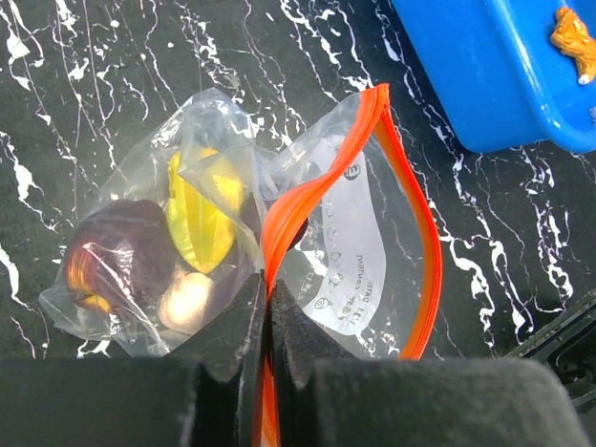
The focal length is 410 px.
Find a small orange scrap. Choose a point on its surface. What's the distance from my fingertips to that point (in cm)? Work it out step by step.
Where the fingertips would meet: pixel (267, 285), depth: about 14.9 cm
Small orange scrap: pixel (571, 38), depth: about 47.9 cm
Forward = object depth - fingertip depth = 47.9 - 14.9 = 33.0 cm
Right of the fingertips: about 35.3 cm
Down from the fingertips: about -24.8 cm
Straight-line distance = sqrt(forward^2 + right^2 + down^2) = sqrt(33.0^2 + 35.3^2 + (-24.8)^2) = 54.3 cm
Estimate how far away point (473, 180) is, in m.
0.44
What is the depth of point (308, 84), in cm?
39.7
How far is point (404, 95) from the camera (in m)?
0.43
